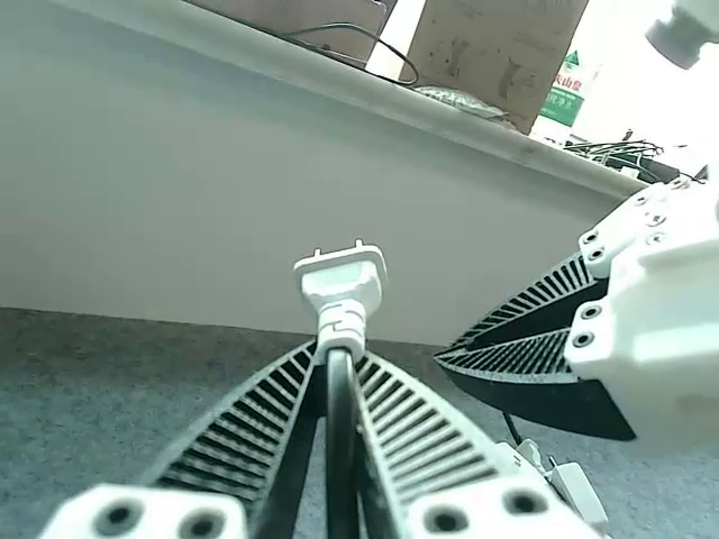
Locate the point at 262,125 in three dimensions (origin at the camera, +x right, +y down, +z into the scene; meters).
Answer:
(-0.086, -0.126, 0.445)

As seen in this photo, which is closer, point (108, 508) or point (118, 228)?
point (108, 508)

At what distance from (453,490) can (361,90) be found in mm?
401

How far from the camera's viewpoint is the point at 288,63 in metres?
0.398

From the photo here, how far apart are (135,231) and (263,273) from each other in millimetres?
121

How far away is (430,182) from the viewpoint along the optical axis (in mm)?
537

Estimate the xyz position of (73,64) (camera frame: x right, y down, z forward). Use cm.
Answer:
(-21.2, -15.1, 37.6)

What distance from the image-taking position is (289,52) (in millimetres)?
394

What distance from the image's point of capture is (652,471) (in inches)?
19.71

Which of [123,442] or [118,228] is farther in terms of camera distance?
[118,228]

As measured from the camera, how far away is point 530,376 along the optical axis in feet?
0.462

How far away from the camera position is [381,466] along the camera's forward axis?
0.288 ft

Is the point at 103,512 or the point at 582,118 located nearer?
the point at 103,512

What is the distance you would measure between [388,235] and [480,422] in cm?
20.9

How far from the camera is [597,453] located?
50.3 centimetres

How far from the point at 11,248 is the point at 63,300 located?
57 millimetres

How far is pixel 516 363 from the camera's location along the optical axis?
15.1cm
